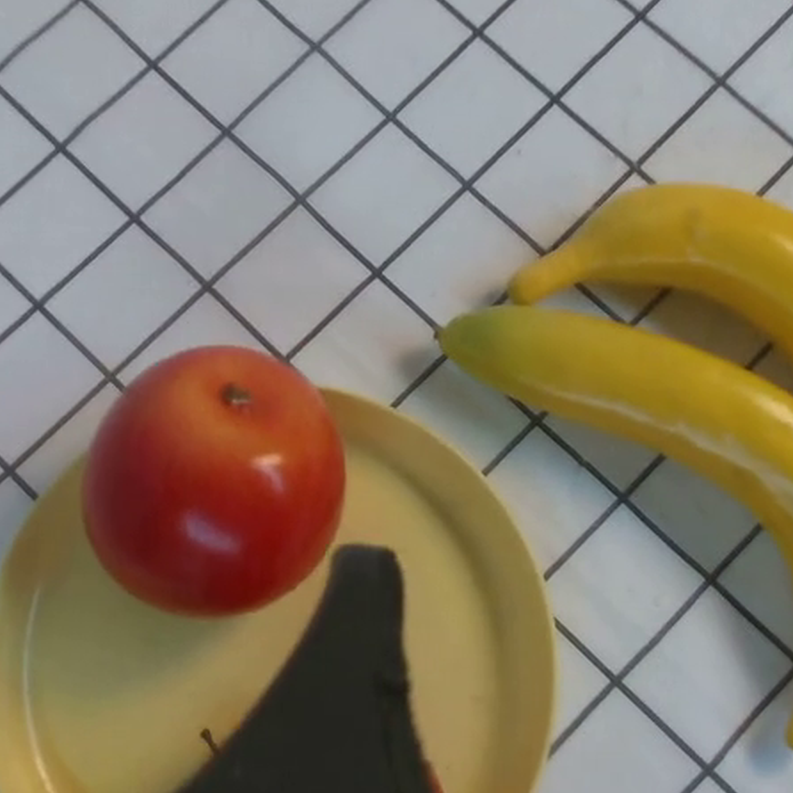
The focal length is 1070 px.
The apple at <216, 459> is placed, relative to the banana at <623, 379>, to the left in this shot.
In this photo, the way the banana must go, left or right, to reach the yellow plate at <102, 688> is left.
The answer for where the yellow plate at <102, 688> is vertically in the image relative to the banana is down.
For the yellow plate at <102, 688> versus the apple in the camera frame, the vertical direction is down.
